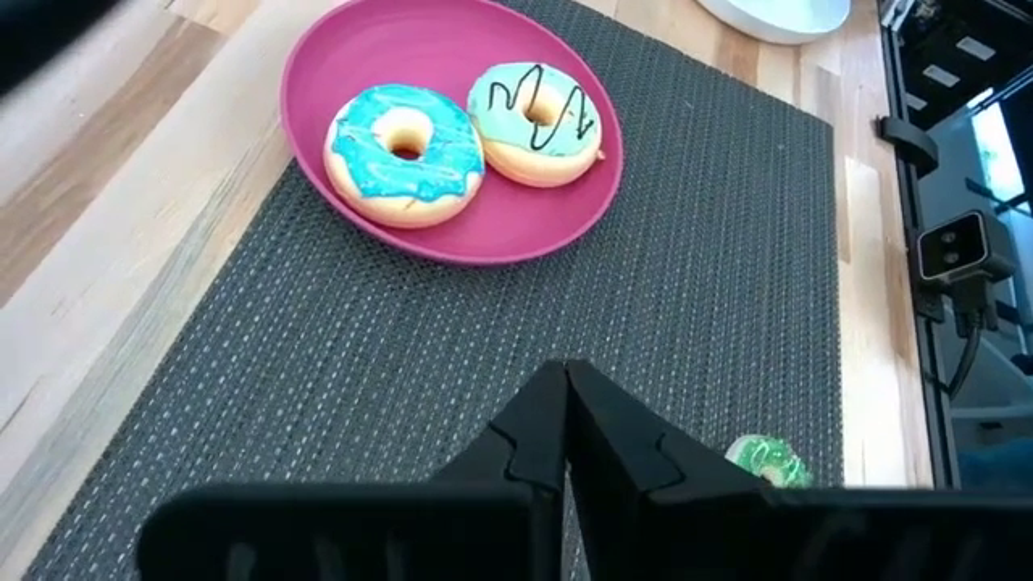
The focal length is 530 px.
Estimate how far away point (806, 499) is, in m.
0.035
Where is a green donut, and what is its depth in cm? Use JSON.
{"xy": [762, 454], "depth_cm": 27.6}
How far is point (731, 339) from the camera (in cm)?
32.2
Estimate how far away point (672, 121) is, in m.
0.387
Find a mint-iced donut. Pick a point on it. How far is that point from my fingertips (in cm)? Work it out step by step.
Where the fingertips would meet: at (568, 387), depth ≈ 11.0 cm
Mint-iced donut: at (533, 110), depth ≈ 31.6 cm
Ahead = object depth - fingertip depth = 31.6 - 11.0 = 20.6 cm
Right of the fingertips ≈ -0.2 cm
Down from the fingertips ≈ -13.1 cm
Straight-line distance = √(ahead² + right² + down²) = √(20.6² + (-0.2)² + (-13.1)²) = 24.4 cm
